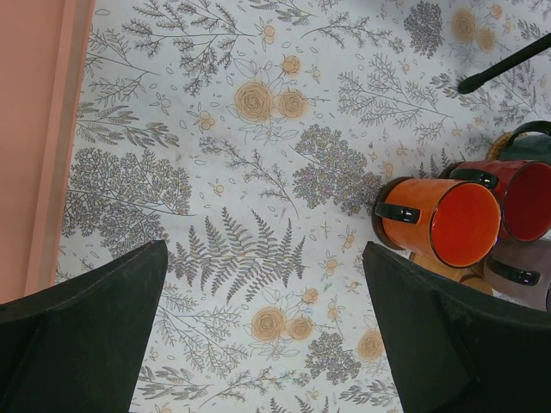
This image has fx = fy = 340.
Q: Dragging a cursor across the photo from the right edge to the left edge, which would it pass first, the dark green cup at column 532, row 146 or the orange cup at column 446, row 219?
1. the dark green cup 2. the orange cup
A: 1
Q: Would you disagree or agree that, from the camera's view, the red cup at column 525, row 198 is not on the gripper's right?
1. agree 2. disagree
A: 2
Q: Told to pick the object farther right in the photo, which should the robot choose: the orange cup at column 446, row 219 or the dark green cup at column 532, row 146?
1. the dark green cup 2. the orange cup
A: 1
Q: Is the red cup at column 525, row 198 lost if only the right half of the frame is kept?
1. yes 2. no
A: 2
